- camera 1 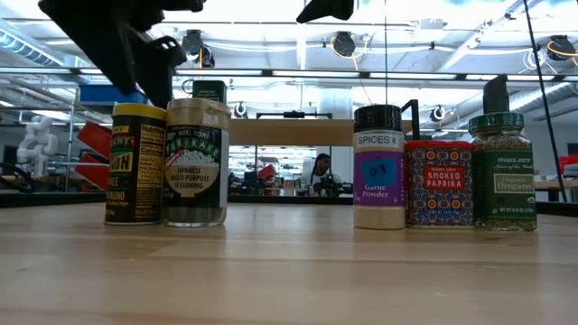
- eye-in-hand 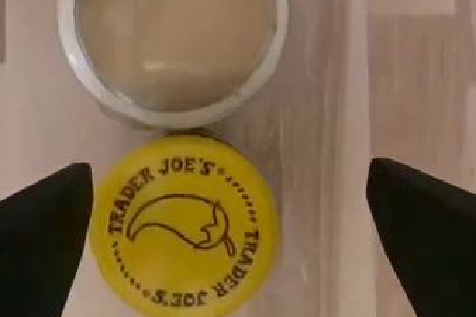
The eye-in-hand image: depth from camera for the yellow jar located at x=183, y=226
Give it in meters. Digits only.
0.11

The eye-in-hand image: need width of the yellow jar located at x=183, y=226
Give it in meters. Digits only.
0.05

